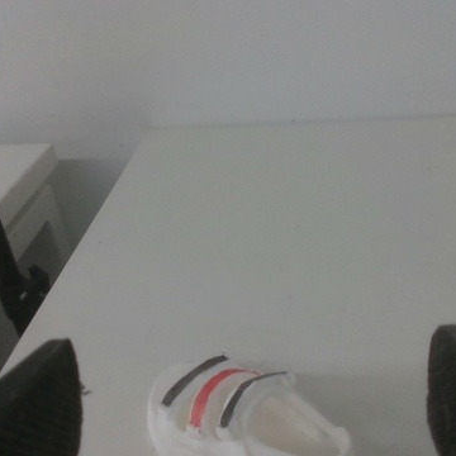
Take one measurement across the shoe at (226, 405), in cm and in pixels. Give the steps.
Actual size ≈ 8.2 cm
Opposite edges: (147, 405), (312, 405)
Apparent size = 312 - 147 = 165 px
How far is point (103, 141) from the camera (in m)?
0.671
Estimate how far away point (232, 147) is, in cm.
60.8
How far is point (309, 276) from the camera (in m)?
0.402
